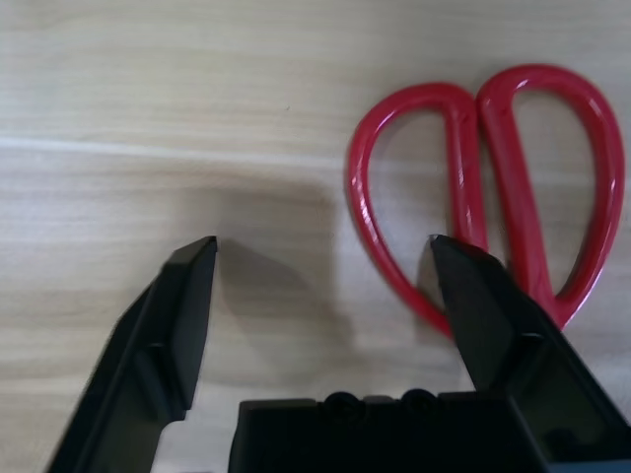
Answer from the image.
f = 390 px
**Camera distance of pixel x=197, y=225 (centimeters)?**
14.1 cm

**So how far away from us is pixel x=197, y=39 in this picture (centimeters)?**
13.9 cm

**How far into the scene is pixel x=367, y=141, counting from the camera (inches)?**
5.3 in

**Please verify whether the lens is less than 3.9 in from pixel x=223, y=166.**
Nope

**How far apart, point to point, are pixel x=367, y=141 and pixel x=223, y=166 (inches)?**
2.0 in

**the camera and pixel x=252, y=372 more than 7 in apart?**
Nope

